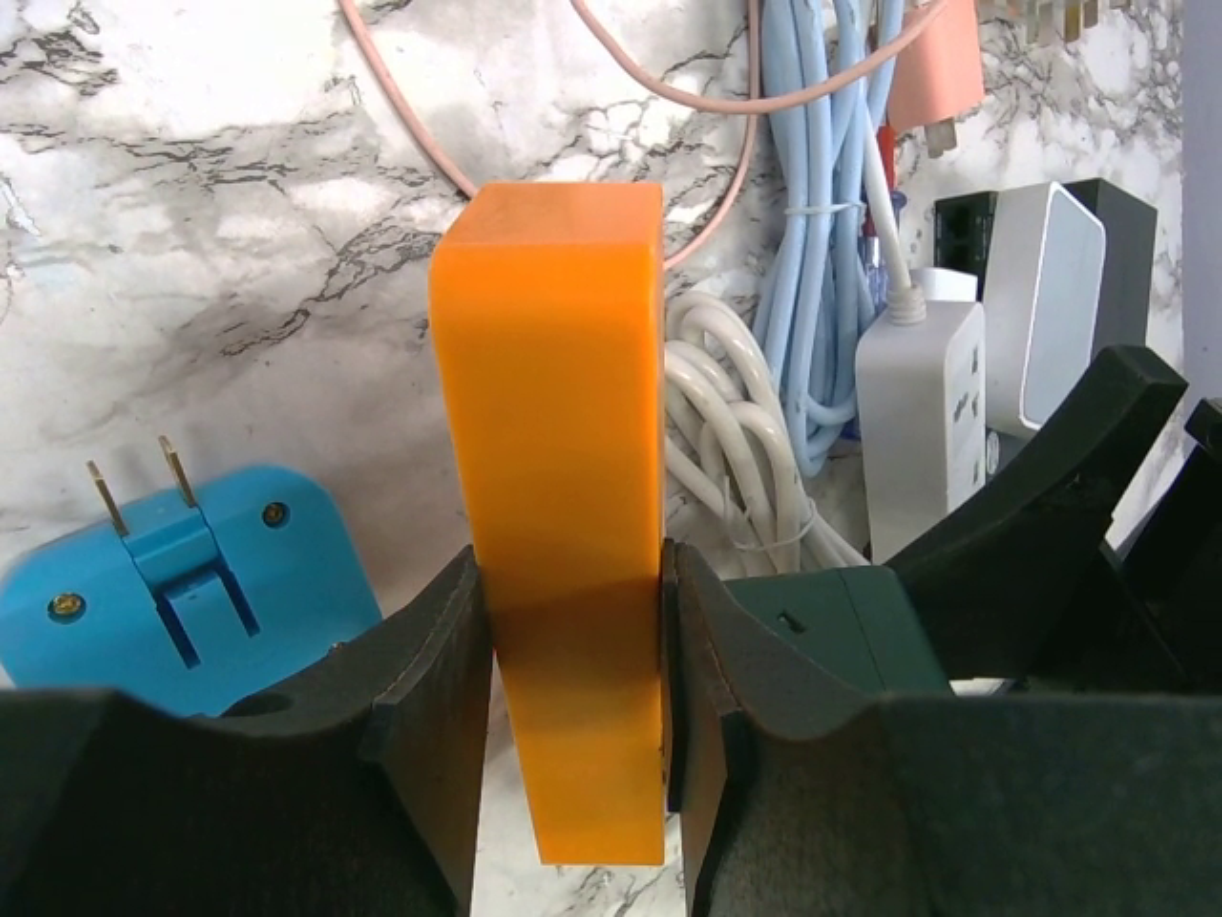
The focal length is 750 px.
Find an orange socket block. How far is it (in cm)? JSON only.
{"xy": [545, 281], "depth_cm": 9.8}
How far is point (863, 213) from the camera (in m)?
0.26
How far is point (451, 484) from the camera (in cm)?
20.2
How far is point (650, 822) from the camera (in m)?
0.17
